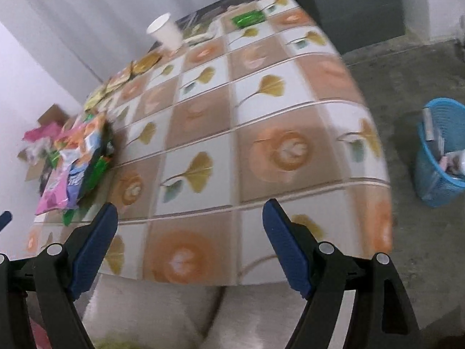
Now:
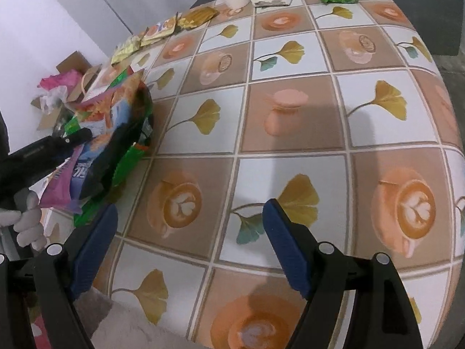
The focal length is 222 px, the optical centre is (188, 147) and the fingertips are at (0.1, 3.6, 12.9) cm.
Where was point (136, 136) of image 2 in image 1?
[103, 154]
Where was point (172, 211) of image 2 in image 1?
[126, 195]
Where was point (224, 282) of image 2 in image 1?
[158, 229]
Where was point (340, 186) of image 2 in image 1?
[227, 151]
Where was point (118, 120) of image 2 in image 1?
[92, 148]
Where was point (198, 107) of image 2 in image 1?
[143, 128]
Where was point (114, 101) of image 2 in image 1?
[86, 134]
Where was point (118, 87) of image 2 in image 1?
[88, 123]
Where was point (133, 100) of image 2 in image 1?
[102, 133]
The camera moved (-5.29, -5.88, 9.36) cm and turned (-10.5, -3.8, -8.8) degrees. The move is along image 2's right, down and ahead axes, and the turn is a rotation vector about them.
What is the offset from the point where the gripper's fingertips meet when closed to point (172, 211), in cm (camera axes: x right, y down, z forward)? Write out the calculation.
In image 1: (126, 195)
Lens distortion: small
With the camera's turn undone = (126, 195) rotated by (10.5, 3.8, 8.8) degrees = (139, 145)
Parallax in y = 145 − 211 = -66 px
Pixels from centre = 145 − 147 = -2 px
Depth = (focal length × move down − pixels from centre × move ahead) ÷ parallax = (222 × (-5.88) − (-2) × 9.36) ÷ (-66) = (-1305.36 − (-18.72)) ÷ (-66) = -1286.64 ÷ (-66) = 19.5 cm
Right of the camera ≈ -1.5 cm
Down from the camera ≈ 5.8 cm
From the fingertips = (right, down, depth) − fingertips = (-1.5, 5.8, 19.5) − (0.1, 3.6, 12.9) = (-1.6, 2.2, 6.6) cm
Would closing now pinch that exact spot? no
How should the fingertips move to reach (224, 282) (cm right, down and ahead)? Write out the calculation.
In image 1: (158, 229)
Lens distortion: too large to triangulate
Depth ≈ 13.7 cm
Right of the camera ≈ 2.6 cm
Down from the camera ≈ 9.8 cm
From the fingertips = (right, down, depth) − fingertips = (2.6, 9.8, 13.7) − (0.1, 3.6, 12.9) = (2.5, 6.2, 0.8) cm
Would closing now pinch that exact spot? no
